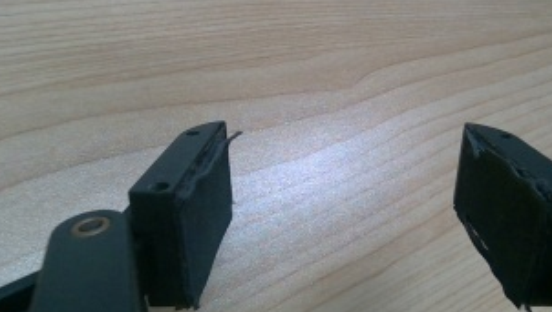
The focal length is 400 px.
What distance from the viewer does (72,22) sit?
0.13 metres

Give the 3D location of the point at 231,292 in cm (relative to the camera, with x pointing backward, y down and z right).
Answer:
(-10.7, 3.6, -1.2)

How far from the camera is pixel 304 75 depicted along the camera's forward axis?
0.497ft

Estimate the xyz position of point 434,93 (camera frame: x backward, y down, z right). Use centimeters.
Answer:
(-16.9, -2.8, 7.0)

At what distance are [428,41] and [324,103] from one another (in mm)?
77

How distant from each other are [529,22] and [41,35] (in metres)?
0.25

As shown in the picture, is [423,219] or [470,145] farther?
[423,219]

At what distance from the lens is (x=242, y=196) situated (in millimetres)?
121

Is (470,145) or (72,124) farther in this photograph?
(72,124)

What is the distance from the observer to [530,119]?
0.18m

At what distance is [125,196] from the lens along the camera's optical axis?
11.2 centimetres

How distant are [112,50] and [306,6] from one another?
81mm

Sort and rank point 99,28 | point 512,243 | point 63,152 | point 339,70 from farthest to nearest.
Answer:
point 339,70
point 99,28
point 63,152
point 512,243

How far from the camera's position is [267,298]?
0.11 meters

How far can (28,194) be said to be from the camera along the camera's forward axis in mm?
106

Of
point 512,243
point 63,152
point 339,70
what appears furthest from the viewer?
point 339,70

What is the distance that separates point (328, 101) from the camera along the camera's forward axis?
5.86 inches

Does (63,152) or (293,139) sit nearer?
(63,152)

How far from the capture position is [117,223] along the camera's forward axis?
0.235ft

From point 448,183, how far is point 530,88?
9.5 cm

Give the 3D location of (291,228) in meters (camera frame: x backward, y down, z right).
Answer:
(-0.120, 0.022, 0.005)

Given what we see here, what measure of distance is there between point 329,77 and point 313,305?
0.09 m
